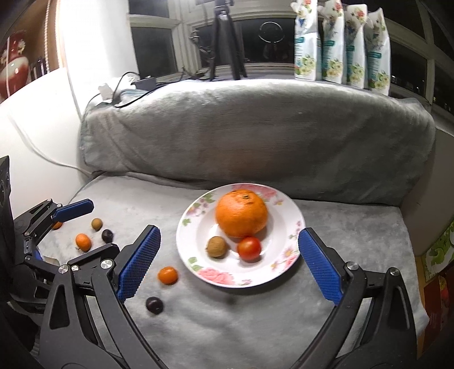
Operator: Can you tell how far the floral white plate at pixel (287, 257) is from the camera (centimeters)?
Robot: 19.2 cm from the camera.
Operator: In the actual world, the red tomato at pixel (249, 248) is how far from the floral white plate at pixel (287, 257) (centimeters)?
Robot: They're about 4.9 cm apart.
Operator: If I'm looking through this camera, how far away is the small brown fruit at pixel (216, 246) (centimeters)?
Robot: Roughly 22.0 cm.
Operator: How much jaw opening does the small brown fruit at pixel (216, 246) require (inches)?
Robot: I'd say 1.1 in.
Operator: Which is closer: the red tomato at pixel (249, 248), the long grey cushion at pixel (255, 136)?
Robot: The red tomato is closer to the camera.
